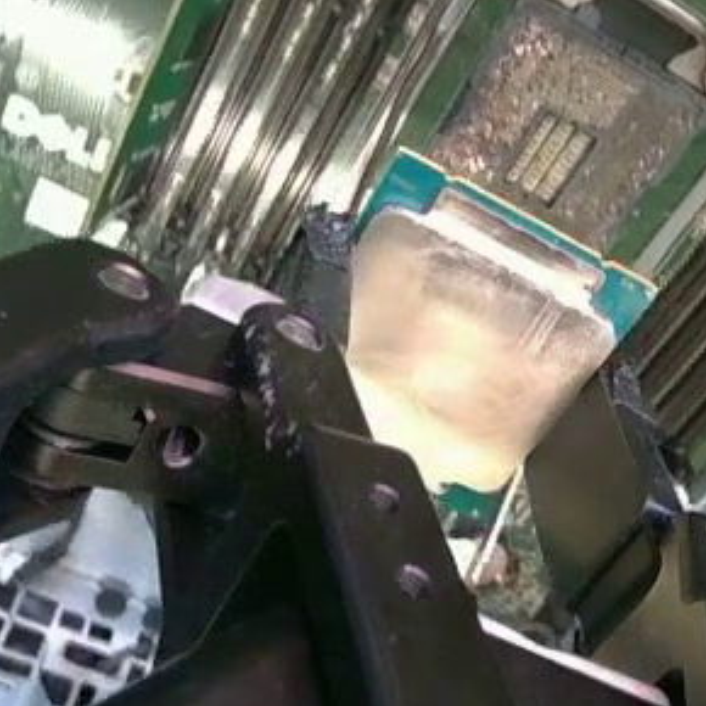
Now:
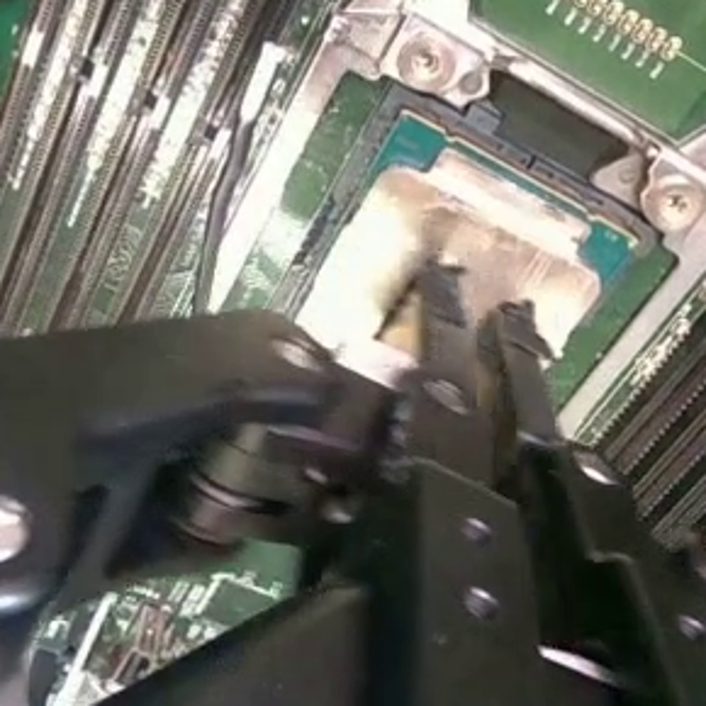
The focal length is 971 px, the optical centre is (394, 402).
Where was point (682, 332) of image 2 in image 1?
out of view
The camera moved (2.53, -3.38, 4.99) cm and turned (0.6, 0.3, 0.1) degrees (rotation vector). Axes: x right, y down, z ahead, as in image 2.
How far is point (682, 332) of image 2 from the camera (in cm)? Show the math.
In image 1: out of view, so can't triangulate
Depth: about 17.5 cm
